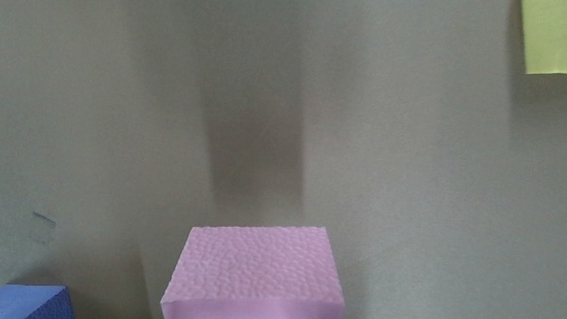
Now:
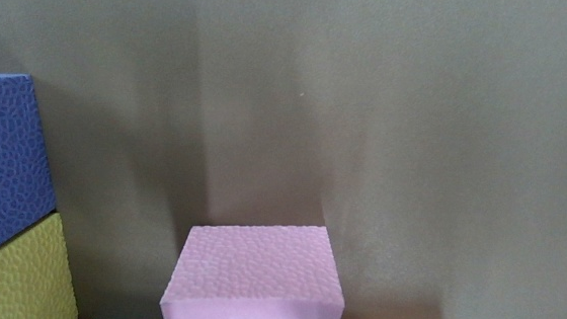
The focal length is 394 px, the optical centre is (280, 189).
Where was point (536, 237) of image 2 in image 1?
out of view
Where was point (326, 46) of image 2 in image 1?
hidden
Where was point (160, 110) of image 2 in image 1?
[129, 303]
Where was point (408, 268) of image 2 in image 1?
out of view
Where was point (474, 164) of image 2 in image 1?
out of view
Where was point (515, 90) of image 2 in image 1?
hidden
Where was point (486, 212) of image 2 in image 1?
out of view
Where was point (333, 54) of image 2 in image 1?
hidden
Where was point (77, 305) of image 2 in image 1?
out of view
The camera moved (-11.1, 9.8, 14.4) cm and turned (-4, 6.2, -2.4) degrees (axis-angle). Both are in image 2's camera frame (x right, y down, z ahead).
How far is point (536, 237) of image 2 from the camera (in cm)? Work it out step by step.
Match in image 1: out of view, so can't triangulate
Depth: about 17.3 cm
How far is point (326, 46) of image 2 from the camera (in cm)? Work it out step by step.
Match in image 1: hidden, so can't triangulate
Depth: about 15.2 cm
